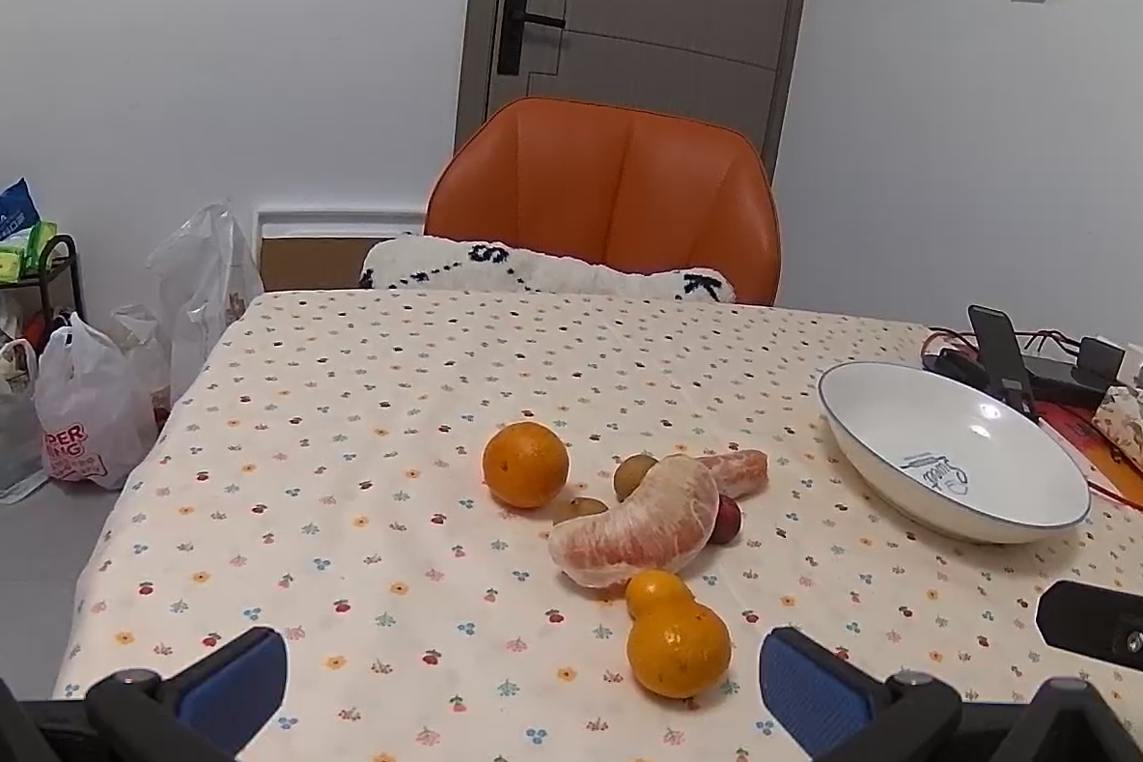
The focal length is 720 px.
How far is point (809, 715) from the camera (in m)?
0.11
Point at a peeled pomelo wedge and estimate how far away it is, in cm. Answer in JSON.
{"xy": [661, 525], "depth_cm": 31.3}
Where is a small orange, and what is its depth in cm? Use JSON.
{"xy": [522, 460], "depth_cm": 34.1}
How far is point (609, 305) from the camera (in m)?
0.63
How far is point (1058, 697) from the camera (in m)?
0.07
